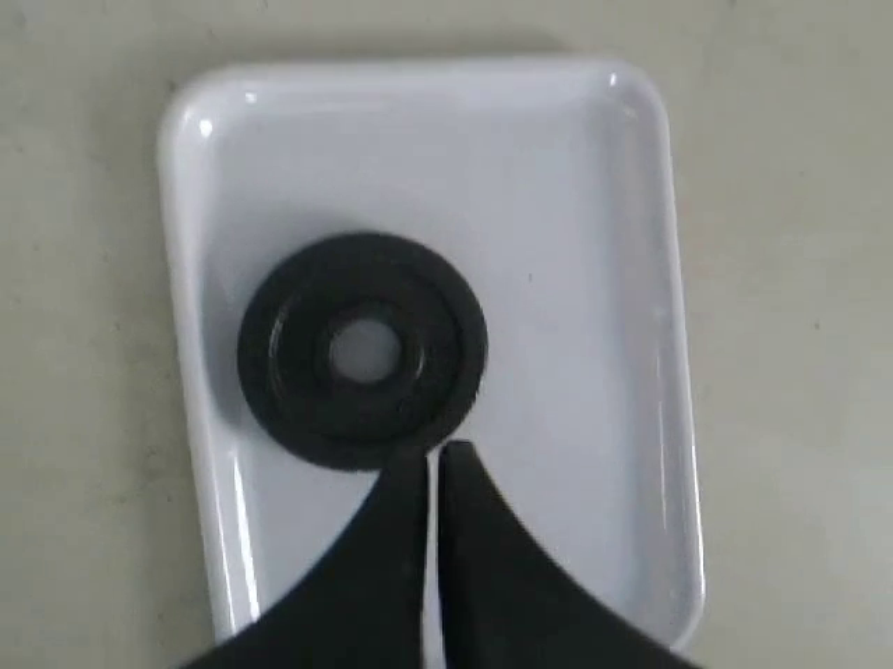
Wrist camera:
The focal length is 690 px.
Give me the width of the black plate, please. Tell me briefly.
The breadth of the black plate is about 3.5 inches.
Compute the depth of the white tray in camera coordinates. Tell me briefly.
The white tray appears at a camera distance of 11.0 inches.
